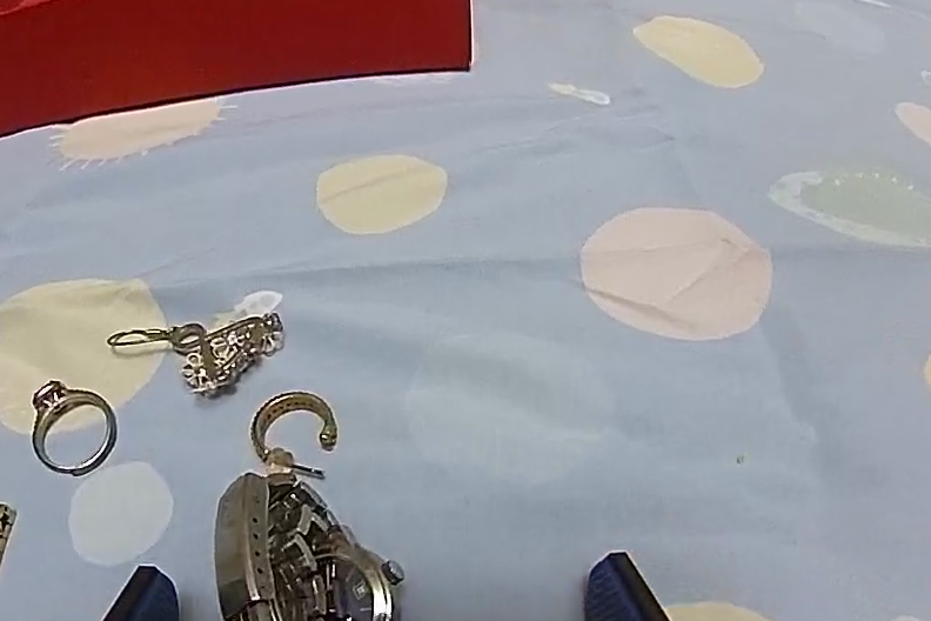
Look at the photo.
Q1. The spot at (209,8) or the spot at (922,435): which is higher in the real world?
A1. It's the spot at (209,8).

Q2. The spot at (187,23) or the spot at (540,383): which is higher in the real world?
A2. The spot at (187,23) is higher.

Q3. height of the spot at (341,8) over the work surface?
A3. It's 27 millimeters up.

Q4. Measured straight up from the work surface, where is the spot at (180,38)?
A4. Its height is 25 millimeters.

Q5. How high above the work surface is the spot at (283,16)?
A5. It's 27 millimeters up.

